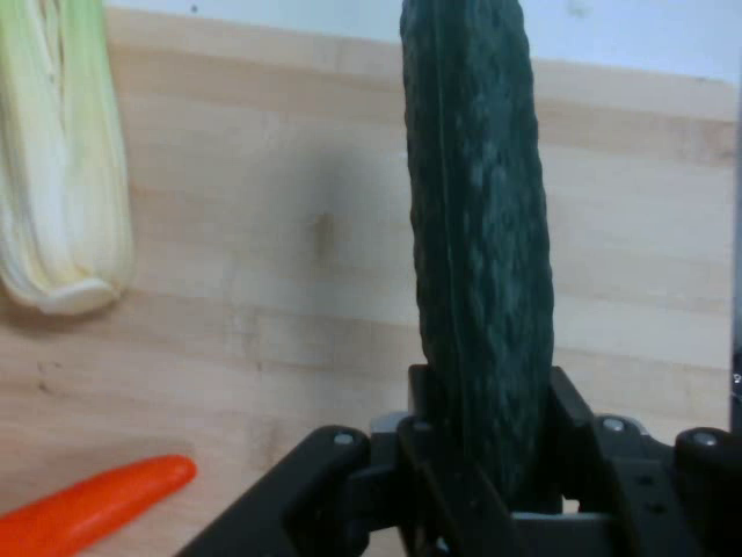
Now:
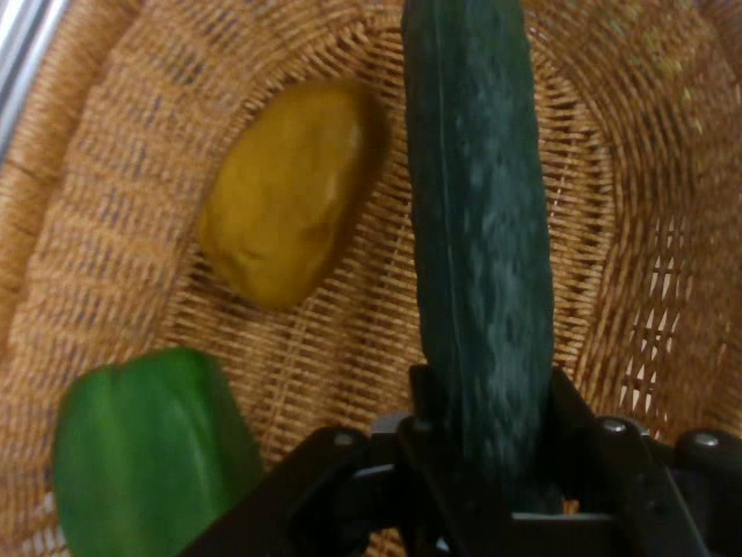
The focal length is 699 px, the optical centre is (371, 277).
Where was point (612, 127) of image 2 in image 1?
out of view
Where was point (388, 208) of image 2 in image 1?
out of view
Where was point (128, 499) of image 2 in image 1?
out of view
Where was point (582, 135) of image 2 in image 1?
out of view
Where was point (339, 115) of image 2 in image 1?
out of view
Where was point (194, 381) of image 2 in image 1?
out of view
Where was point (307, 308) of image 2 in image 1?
out of view
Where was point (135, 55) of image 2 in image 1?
out of view
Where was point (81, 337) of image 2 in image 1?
out of view
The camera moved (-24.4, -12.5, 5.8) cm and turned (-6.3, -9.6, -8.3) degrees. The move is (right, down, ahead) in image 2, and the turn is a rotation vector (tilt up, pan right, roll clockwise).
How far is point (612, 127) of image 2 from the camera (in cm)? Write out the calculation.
Same point in image 1: out of view, so can't triangulate
Depth by eye ≈ 28.7 cm
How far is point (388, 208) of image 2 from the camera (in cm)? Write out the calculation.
Same point in image 1: out of view, so can't triangulate
Depth by eye ≈ 30.4 cm
